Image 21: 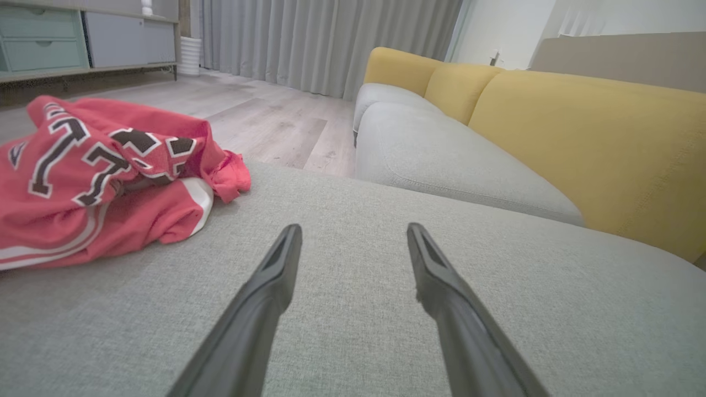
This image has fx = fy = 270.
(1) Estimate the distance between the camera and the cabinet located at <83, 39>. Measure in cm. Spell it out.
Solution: One hundred forty-eight centimetres
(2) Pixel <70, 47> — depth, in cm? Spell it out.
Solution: One hundred forty-three centimetres
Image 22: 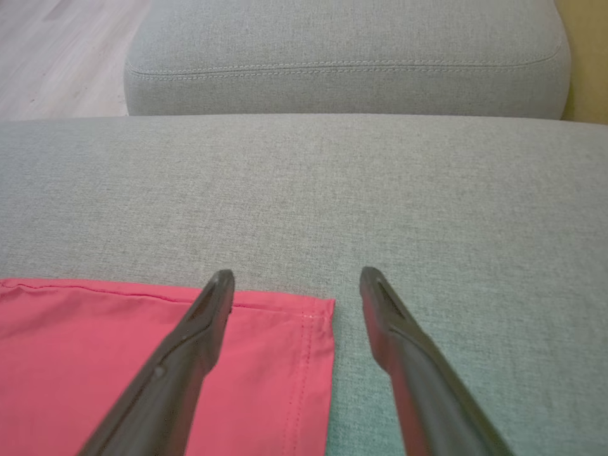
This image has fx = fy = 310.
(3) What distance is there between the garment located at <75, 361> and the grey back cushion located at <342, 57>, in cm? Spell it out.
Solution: Thirty-six centimetres
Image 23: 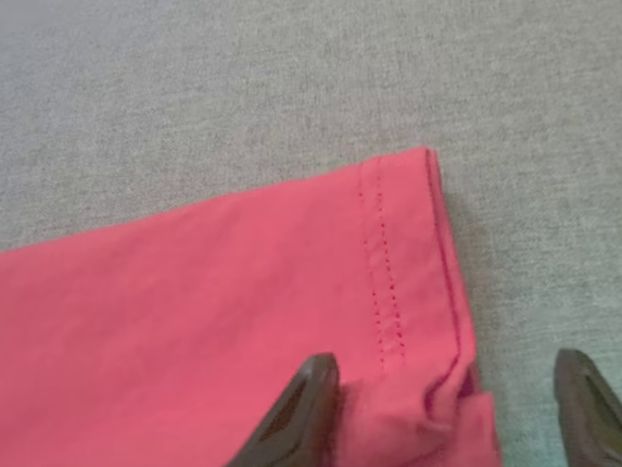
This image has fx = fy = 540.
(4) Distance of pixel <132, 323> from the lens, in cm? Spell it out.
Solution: Fifteen centimetres
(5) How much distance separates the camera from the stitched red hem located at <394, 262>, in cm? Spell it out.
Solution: Thirteen centimetres
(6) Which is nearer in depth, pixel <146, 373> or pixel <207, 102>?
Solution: Pixel <146, 373>
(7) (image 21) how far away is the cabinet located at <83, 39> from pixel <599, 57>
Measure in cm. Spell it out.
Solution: Two hundred seventy-two centimetres
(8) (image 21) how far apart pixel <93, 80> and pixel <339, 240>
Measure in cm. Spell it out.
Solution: Two hundred seventy centimetres
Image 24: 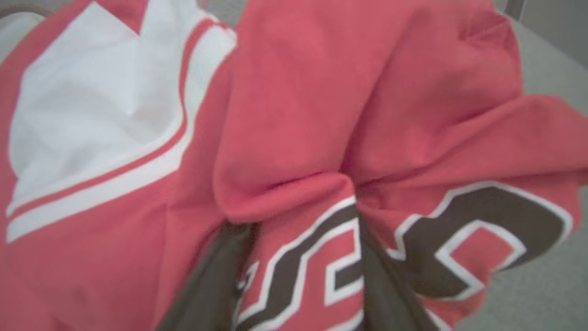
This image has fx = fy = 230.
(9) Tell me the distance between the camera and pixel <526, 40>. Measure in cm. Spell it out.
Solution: Eighteen centimetres
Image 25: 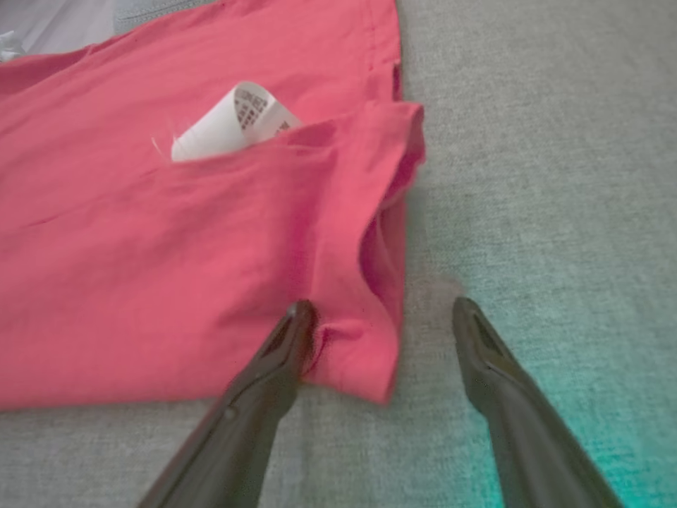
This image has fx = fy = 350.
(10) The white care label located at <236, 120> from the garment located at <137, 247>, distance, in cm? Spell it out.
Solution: Five centimetres
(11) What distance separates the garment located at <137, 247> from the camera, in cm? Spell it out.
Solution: Twelve centimetres
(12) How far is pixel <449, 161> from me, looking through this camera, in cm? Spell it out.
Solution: Twelve centimetres
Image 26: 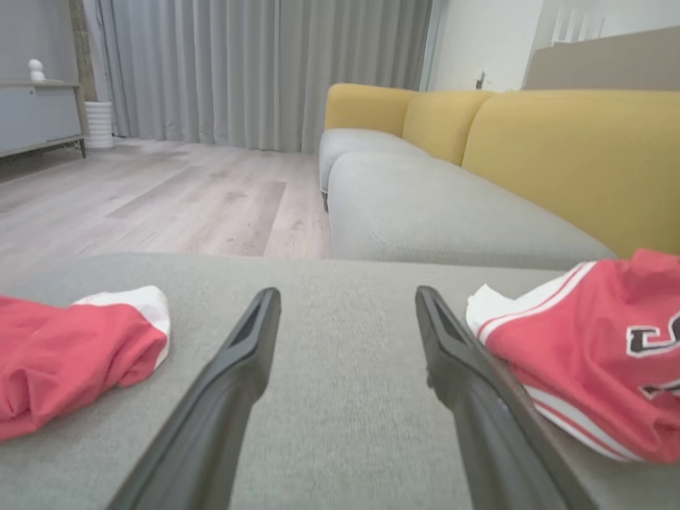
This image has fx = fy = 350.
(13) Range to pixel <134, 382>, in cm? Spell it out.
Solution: Twenty-three centimetres
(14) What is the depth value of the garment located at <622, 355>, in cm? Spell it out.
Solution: Twenty centimetres
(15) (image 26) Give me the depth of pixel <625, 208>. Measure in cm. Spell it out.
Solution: Seventy-six centimetres
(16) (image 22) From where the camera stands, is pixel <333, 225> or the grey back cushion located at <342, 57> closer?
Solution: Pixel <333, 225>
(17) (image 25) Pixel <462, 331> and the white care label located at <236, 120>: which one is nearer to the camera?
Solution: Pixel <462, 331>
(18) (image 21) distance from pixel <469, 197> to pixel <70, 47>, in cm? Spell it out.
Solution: Two hundred twenty-three centimetres
